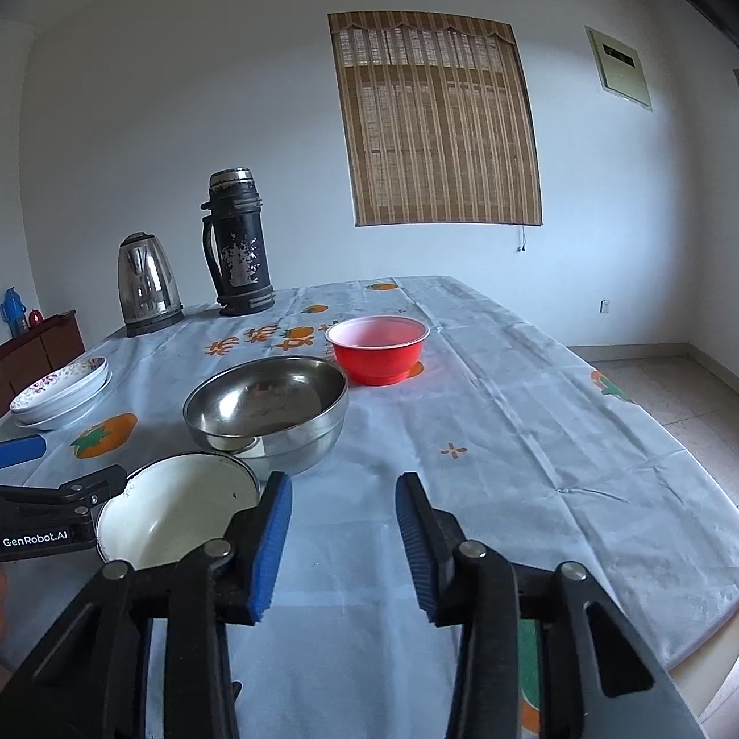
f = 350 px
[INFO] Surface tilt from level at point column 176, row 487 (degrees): 75
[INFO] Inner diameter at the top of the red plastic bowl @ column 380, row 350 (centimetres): 11
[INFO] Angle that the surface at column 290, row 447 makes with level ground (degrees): 78
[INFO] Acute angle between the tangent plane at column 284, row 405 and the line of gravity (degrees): 66
